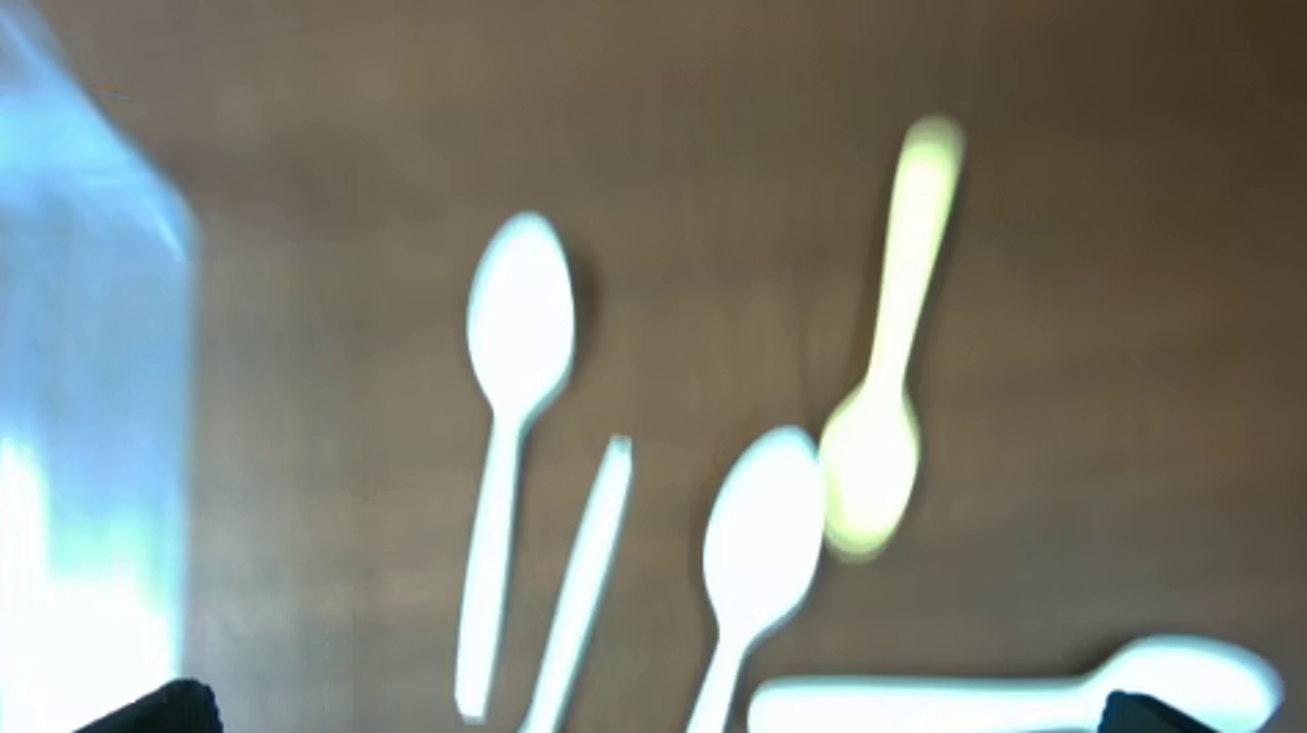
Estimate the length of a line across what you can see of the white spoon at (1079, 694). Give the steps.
True size ≈ 17.1 cm
Opposite edges: (750, 714), (1281, 683)
Apparent size = √((1281 - 750)² + (714 - 683)²) = 532 px
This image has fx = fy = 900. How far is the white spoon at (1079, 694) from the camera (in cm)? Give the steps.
Distance from the camera = focal length × true size / apparent size = 900 × 17.1 / 532 = 28.9 cm
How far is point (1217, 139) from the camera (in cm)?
33.8
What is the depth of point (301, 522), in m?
0.319
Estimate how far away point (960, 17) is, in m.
0.359
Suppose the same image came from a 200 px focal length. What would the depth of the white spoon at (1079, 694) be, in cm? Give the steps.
Distance from the camera = focal length × true size / apparent size = 200 × 17.1 / 532 = 6.4 cm
